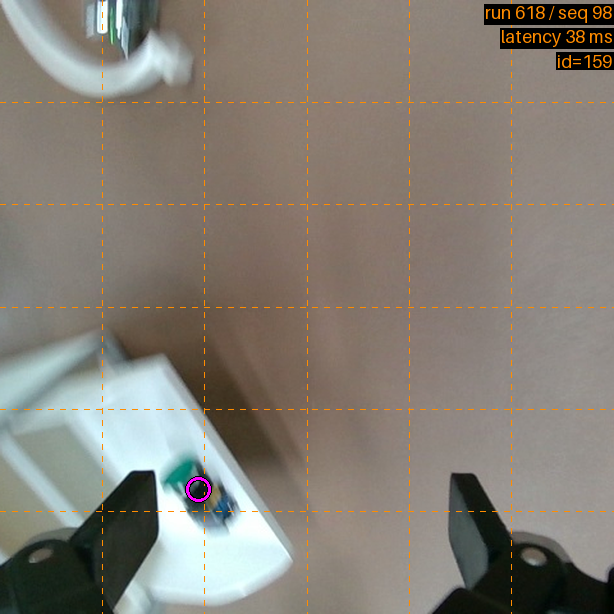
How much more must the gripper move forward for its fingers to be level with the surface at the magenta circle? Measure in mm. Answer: 316 millimetres
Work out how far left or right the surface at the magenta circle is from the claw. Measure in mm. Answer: 125 millimetres left
